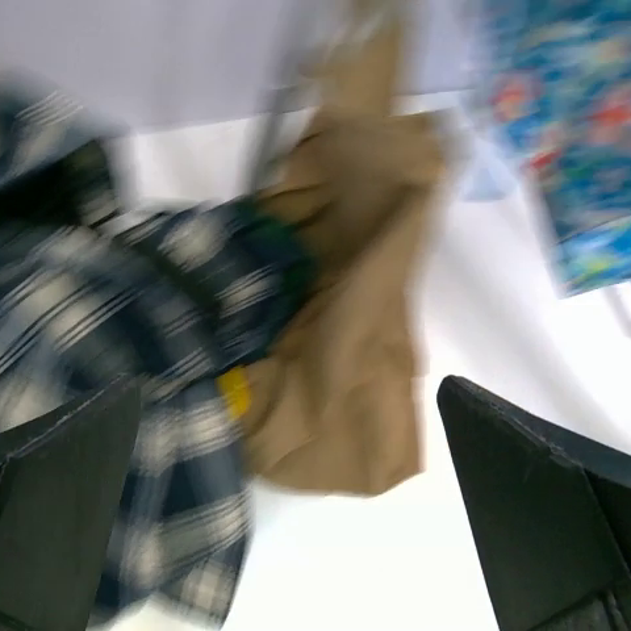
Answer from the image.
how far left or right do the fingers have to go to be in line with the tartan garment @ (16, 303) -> 7.7 inches left
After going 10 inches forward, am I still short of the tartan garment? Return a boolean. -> false
